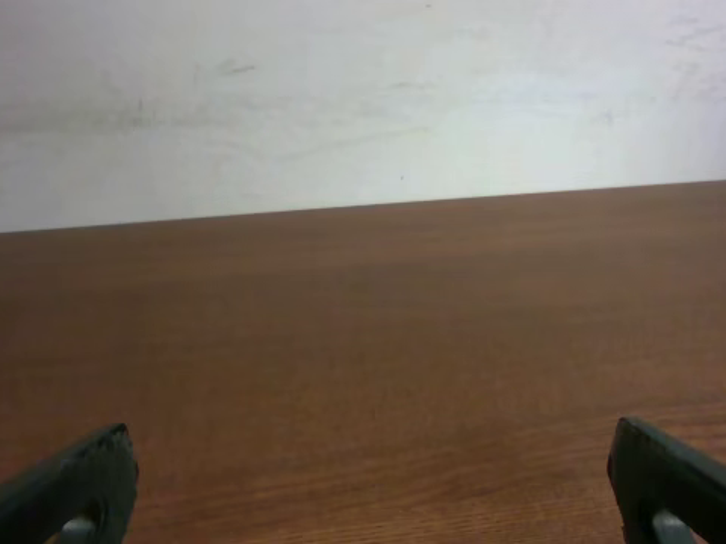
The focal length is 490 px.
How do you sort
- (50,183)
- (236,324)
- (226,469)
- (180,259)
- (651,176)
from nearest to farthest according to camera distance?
1. (226,469)
2. (236,324)
3. (180,259)
4. (50,183)
5. (651,176)

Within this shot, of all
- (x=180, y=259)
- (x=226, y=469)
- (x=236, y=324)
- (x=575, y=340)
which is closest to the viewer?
(x=226, y=469)

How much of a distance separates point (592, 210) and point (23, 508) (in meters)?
0.635

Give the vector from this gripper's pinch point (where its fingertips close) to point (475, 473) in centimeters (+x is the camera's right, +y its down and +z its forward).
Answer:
(6.4, 8.4, 19.0)

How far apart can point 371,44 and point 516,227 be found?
0.263 m

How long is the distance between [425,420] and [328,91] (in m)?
0.396

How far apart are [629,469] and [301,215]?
549 mm

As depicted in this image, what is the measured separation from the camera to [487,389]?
34.3 centimetres

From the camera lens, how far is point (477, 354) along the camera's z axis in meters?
0.376

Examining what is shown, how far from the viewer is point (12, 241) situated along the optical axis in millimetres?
577

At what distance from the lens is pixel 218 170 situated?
1.933 feet

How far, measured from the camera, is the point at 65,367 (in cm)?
38.1

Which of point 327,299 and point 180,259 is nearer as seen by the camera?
point 327,299

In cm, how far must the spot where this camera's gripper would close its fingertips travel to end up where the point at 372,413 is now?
24.2

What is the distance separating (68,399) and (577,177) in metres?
0.619

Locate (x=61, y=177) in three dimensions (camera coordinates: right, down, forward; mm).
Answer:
(-347, -109, 572)

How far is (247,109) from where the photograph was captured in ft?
1.839

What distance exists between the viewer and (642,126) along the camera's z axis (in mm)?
625

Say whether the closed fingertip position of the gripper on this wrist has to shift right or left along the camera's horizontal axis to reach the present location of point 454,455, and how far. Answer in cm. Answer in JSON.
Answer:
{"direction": "right", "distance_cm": 5.4}

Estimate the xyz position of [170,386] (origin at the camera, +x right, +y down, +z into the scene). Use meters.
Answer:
(-0.140, 0.083, 0.359)

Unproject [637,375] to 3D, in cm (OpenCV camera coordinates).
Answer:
(20.0, 7.5, 34.9)

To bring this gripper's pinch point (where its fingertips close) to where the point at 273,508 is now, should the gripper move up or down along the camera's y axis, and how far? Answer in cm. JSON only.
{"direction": "down", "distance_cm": 9.7}

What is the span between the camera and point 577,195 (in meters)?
0.643

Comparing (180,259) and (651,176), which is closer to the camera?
(180,259)

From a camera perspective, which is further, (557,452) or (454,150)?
(454,150)

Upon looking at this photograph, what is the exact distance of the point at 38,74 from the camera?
52.0 centimetres

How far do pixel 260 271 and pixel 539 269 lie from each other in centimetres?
27.8
